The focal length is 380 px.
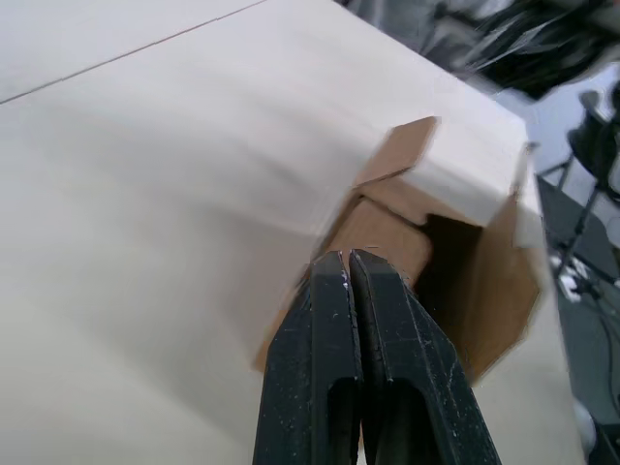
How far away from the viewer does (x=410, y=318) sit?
0.216 feet

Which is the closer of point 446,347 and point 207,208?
point 446,347

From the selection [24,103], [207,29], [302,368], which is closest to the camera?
[302,368]

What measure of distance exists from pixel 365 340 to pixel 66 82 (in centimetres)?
26.7

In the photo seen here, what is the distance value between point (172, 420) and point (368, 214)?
0.107m

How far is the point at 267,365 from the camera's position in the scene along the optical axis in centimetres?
6.4

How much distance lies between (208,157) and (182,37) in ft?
0.520

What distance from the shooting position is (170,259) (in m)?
0.187

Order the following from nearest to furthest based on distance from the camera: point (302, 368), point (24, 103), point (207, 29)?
1. point (302, 368)
2. point (24, 103)
3. point (207, 29)

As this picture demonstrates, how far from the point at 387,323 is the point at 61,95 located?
25.6 centimetres

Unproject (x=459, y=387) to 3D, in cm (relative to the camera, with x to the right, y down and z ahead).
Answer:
(2.3, 2.4, 5.8)

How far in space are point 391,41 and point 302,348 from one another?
0.619 meters

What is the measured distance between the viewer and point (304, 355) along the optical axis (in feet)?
0.207

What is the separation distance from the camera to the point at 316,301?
70mm

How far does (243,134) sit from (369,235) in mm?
174

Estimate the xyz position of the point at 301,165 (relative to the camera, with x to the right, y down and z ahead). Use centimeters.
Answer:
(-0.6, -5.0, 28.2)

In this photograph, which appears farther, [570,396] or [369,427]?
[570,396]

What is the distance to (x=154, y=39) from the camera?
1.008 feet

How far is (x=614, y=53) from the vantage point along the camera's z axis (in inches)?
5.95

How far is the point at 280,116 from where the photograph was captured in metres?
0.312

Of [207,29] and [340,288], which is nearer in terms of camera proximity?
[340,288]

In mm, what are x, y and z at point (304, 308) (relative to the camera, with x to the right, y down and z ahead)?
(-1, 14, 72)

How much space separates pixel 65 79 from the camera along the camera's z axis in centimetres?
24.3
